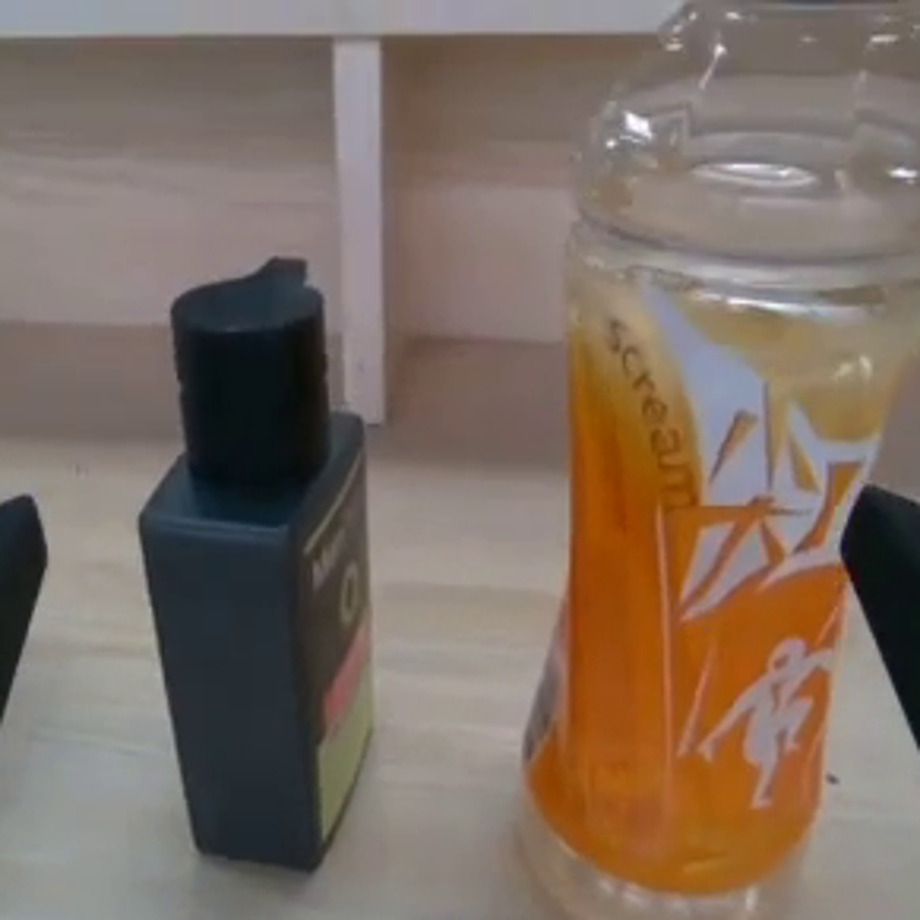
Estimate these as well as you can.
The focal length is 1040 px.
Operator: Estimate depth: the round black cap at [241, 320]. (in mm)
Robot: 204 millimetres.
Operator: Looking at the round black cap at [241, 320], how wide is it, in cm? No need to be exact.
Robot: 3 centimetres.
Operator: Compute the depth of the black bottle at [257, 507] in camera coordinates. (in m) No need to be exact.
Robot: 0.22 metres.
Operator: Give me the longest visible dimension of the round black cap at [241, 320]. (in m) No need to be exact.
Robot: 0.04 metres.
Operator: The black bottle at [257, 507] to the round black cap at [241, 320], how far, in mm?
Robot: 38 millimetres.
